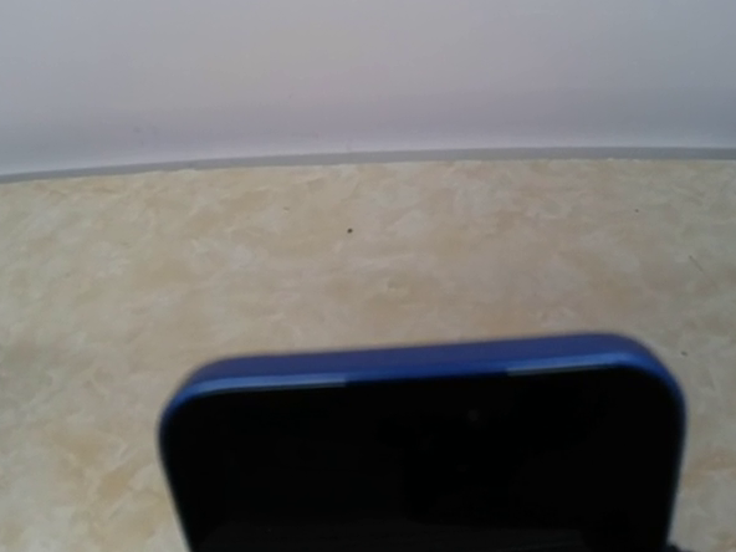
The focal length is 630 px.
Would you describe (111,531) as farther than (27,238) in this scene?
No

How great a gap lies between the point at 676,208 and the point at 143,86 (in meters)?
0.337

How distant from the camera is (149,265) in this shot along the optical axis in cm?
34.6

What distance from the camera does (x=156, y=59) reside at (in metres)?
0.379

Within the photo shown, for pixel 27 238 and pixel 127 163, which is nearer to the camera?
pixel 27 238

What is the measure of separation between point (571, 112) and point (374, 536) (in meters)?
0.352

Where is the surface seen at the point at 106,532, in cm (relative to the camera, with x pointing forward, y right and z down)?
(23.7, -10.7, 10.5)

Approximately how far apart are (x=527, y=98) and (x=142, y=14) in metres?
0.242

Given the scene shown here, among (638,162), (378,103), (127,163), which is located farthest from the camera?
(127,163)

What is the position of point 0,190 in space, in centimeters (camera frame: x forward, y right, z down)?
(42.1, -26.8, -6.2)

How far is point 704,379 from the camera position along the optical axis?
0.256 meters

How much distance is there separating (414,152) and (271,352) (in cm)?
17.7

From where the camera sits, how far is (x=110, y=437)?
26.9cm

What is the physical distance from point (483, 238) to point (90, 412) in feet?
0.705

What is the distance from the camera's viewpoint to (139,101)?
1.324 ft

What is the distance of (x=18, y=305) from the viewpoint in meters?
0.336

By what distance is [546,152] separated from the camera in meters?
0.389

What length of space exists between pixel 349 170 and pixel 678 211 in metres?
0.192

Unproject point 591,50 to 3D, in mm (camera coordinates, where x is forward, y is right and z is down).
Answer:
(347, 130, -131)

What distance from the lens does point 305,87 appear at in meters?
0.386

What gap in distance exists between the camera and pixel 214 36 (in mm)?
365

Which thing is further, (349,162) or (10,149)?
(10,149)

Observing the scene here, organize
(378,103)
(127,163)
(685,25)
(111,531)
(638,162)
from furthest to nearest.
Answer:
(127,163), (378,103), (638,162), (685,25), (111,531)
